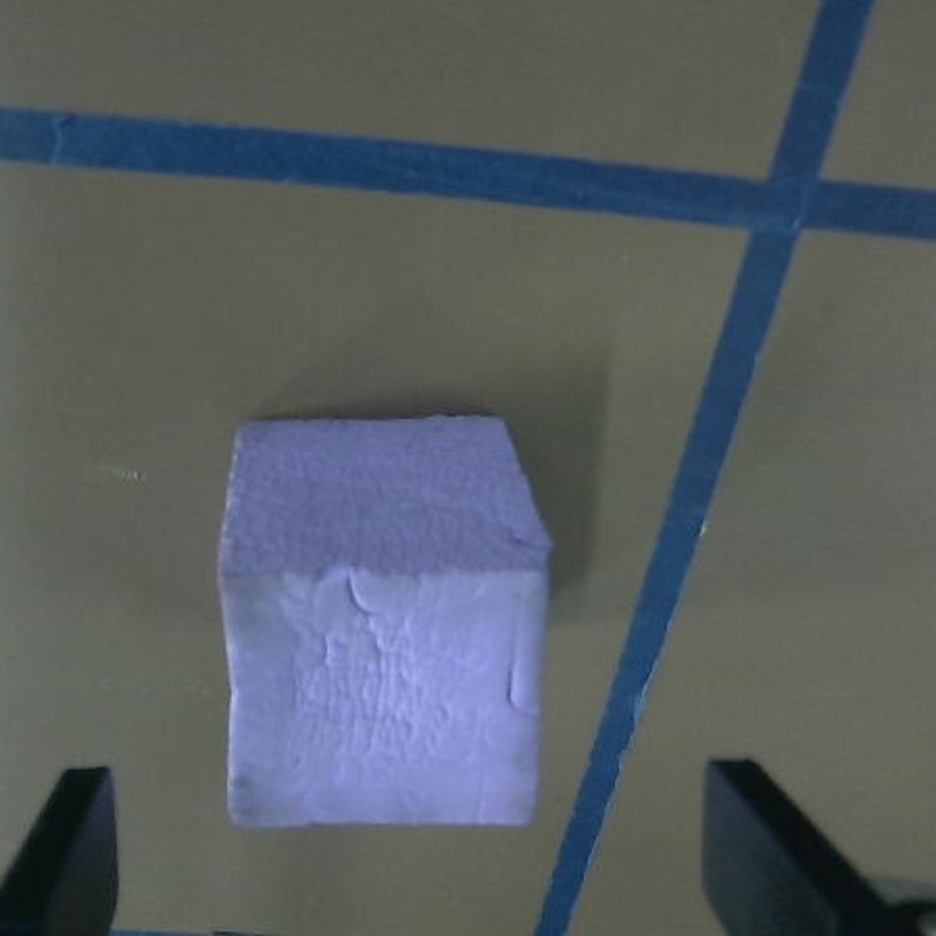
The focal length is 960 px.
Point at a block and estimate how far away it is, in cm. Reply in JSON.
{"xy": [384, 549], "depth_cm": 16.6}
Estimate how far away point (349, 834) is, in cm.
27.4
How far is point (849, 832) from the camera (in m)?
0.275
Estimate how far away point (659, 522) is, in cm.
22.7
